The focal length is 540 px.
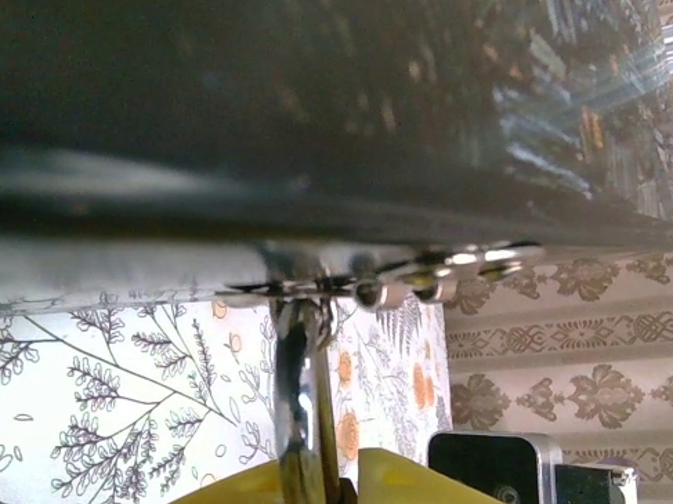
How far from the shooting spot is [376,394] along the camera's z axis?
36.1 cm

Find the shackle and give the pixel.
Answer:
[301, 377]

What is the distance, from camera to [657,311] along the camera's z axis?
589 millimetres

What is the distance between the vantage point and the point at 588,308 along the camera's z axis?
61.6cm

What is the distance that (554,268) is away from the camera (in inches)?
25.40

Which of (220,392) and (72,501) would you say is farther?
(220,392)

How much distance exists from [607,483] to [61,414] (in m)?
0.16

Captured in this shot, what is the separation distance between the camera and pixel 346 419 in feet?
1.00

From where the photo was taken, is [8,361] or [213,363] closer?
[8,361]

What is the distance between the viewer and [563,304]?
0.63 metres

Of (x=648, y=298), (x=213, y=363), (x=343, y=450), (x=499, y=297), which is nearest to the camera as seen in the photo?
(x=213, y=363)

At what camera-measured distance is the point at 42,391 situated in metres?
0.13

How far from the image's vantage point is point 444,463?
0.627ft

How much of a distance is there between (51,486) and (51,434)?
12mm

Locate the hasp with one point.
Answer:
(405,285)

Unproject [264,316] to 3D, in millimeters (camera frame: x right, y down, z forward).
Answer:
(-32, 29, 236)

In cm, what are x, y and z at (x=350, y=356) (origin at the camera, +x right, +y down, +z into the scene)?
(0.8, 6.4, 32.5)

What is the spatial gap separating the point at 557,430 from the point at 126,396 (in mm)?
552
